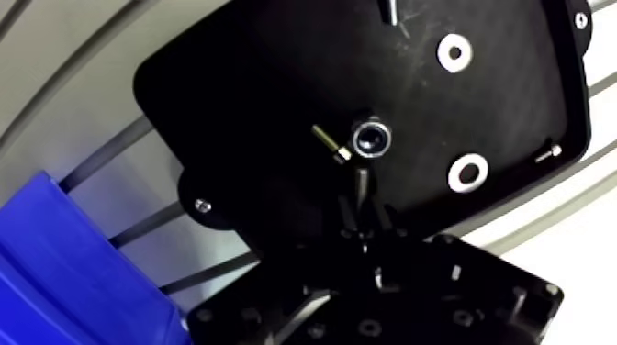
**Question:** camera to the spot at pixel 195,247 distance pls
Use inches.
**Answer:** Roughly 8.1 in.

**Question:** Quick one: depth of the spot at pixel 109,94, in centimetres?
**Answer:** 15.8 cm.

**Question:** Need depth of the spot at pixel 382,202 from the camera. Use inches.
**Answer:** Maybe 7.2 in.

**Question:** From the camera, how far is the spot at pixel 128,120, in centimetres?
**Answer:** 16.6 cm, roughly.

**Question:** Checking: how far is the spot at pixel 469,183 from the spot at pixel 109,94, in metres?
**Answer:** Around 0.195 m.

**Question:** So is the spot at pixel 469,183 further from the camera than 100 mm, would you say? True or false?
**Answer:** True.

